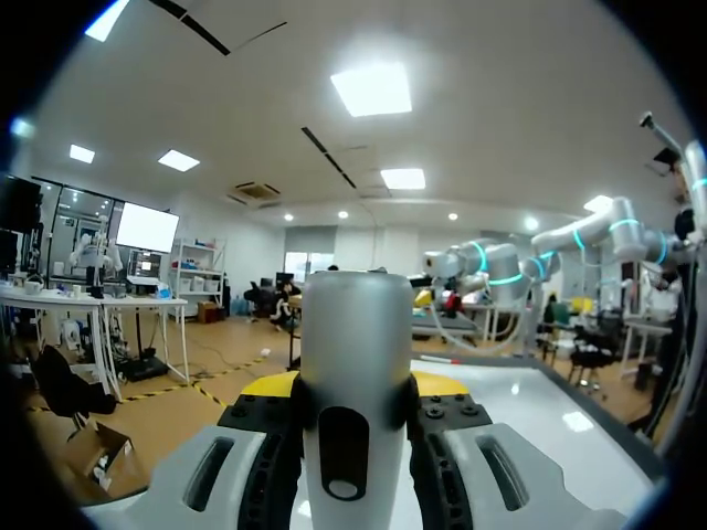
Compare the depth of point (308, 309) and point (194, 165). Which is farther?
Point (194, 165)
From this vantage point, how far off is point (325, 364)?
0.08m
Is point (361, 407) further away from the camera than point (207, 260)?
No
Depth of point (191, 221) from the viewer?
3.79m
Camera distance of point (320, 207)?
4.61m
